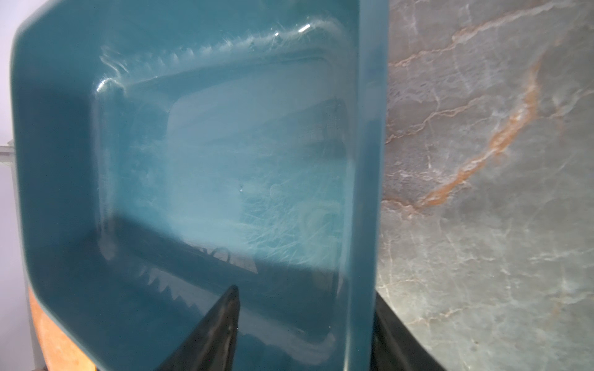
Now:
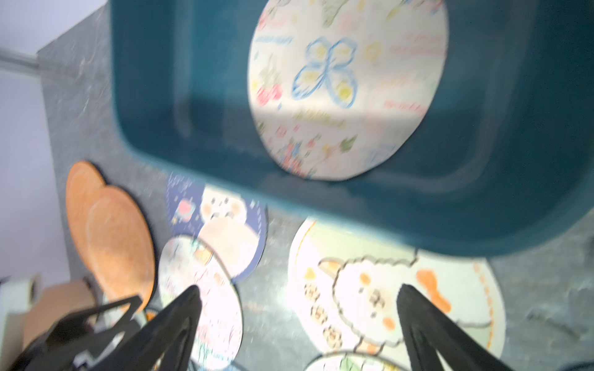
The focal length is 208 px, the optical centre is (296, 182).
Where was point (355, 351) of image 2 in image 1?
out of view
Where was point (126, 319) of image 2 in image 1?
out of view
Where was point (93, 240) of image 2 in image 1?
[49, 337]
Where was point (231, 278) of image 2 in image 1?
out of view
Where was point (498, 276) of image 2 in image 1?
out of view
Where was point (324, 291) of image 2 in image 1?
out of view
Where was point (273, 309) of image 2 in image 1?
out of view
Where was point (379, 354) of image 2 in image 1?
out of view
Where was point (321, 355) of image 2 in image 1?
out of view
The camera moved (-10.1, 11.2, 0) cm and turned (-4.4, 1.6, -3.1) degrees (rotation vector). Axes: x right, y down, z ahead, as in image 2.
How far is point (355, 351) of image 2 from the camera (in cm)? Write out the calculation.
Match in image 1: out of view, so can't triangulate
Depth ≈ 20.4 cm
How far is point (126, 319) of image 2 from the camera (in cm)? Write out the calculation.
Match in image 1: out of view, so can't triangulate
Depth ≈ 26.7 cm
